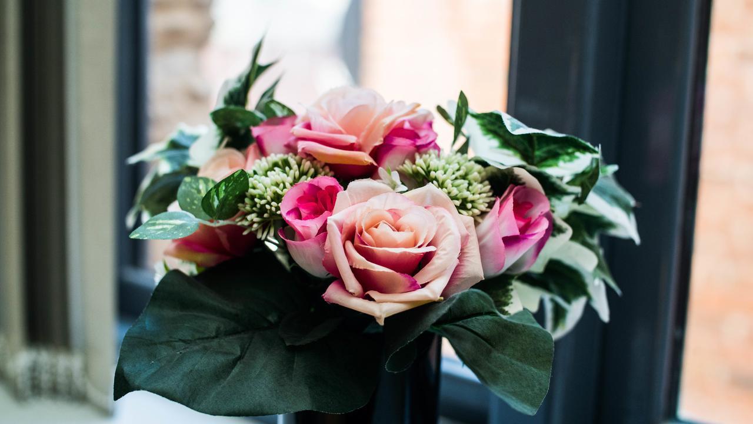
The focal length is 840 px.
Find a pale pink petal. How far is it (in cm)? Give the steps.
Position in the image: (365, 304)
Opposite edges: (323, 294), (427, 302)
Apparent span = √((427 - 323)² + (302 - 294)²) = 104 px
True span ≈ 5.4 cm
Depth = focal length × true span / apparent span = 840 × 5.4 / 104 = 43.6 cm
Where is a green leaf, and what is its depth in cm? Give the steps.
Position in the image: (241, 348)
Opposite edges: (130, 330), (379, 368)
Apparent span = √((379 - 130)² + (368 - 330)²) = 252 px
True span ≈ 13.6 cm
Depth = focal length × true span / apparent span = 840 × 13.6 / 252 = 45.3 cm
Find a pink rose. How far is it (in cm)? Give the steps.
Position in the image: (397, 249)
Opposite edges: (325, 249), (477, 249)
Apparent span = 477 - 325 = 152 px
True span ≈ 7.9 cm
Depth = focal length × true span / apparent span = 840 × 7.9 / 152 = 43.7 cm
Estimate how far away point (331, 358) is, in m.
0.461
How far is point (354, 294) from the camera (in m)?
0.436
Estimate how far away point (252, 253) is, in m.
0.514
